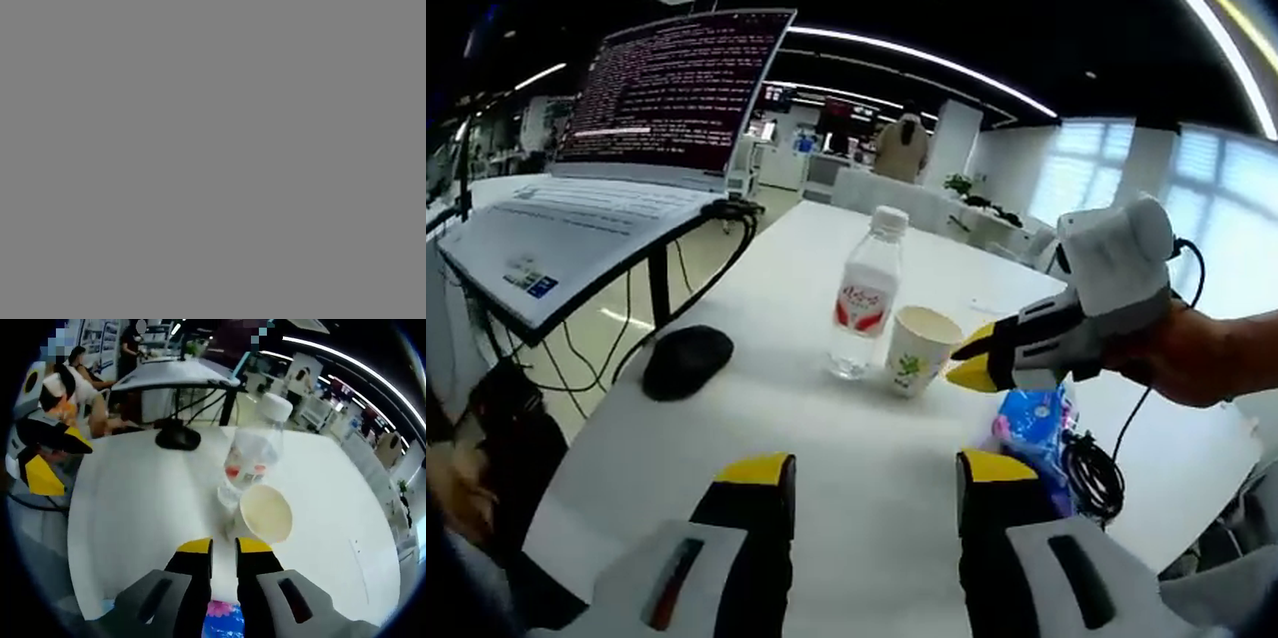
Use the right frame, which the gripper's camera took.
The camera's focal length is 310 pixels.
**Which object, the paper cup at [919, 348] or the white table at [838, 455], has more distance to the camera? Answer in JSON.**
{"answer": "paper cup"}

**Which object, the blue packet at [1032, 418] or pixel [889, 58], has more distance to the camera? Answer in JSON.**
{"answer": "pixel [889, 58]"}

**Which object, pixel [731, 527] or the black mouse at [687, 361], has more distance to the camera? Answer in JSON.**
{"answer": "black mouse at [687, 361]"}

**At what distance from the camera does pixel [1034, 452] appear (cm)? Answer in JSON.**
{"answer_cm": 22.8}

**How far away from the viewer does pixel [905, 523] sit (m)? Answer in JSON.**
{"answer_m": 0.192}

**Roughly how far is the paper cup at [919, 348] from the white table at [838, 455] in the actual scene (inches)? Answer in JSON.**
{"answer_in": 4.8}

